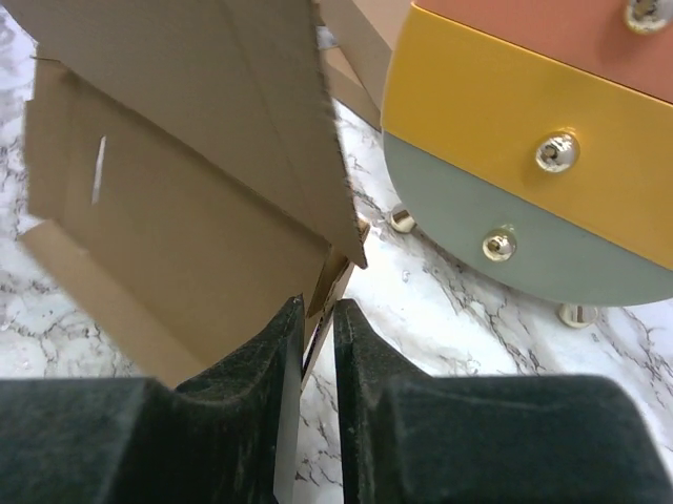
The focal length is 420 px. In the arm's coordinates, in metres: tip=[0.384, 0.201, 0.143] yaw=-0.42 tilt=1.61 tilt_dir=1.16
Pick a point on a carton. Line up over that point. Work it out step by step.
Carton: at (190, 194)
Spot straight below the gripper: (293, 429)
Offset right in the picture: about -0.065 m
Offset up in the picture: about 0.078 m
Picture right, in the arm's axes = (cos(yaw), sin(yaw)) = (cos(-0.42), sin(-0.42)) = (0.913, -0.408)
Picture up, in the arm's axes = (-sin(yaw), cos(yaw)) = (0.408, 0.913)
Move = offset right * picture right + offset up * picture up = -0.065 * (0.913, -0.408) + 0.078 * (0.408, 0.913) = (-0.028, 0.098) m
New position = tip + move = (0.384, 0.201) + (-0.028, 0.098) = (0.356, 0.299) m
Distance to move = sqrt((-0.028)^2 + 0.098^2) = 0.102 m
Lined up before the move (within 0.02 m)? 0.102 >= 0.02, so no
